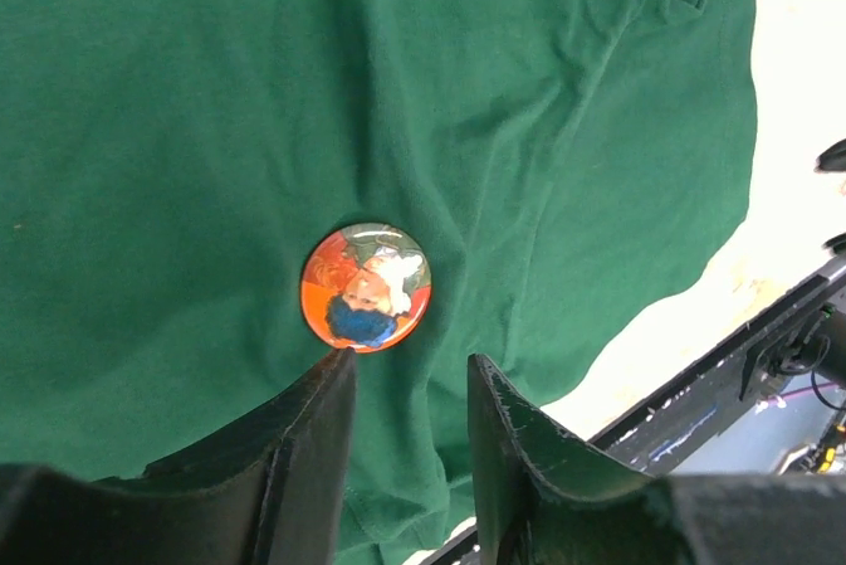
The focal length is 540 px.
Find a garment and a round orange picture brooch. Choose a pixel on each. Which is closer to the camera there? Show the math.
Garment: pixel (166, 117), depth ≈ 12.8 cm
Round orange picture brooch: pixel (366, 277), depth ≈ 17.6 cm
Compare the depths: 12.8 < 17.6
Closer to the camera: garment
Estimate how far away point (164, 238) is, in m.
0.140
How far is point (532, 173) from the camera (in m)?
0.206
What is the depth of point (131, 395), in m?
0.149
